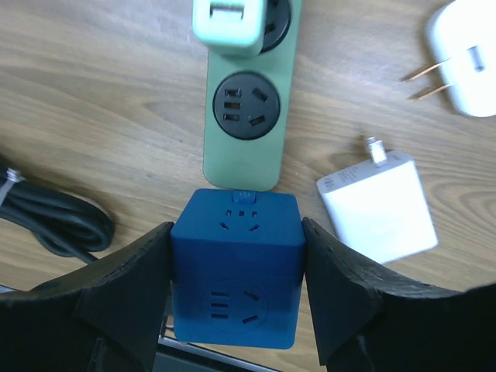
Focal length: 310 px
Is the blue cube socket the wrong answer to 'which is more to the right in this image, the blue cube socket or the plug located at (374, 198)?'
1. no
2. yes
2
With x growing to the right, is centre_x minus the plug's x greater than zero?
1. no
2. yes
1
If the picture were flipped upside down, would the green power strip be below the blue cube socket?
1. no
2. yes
2
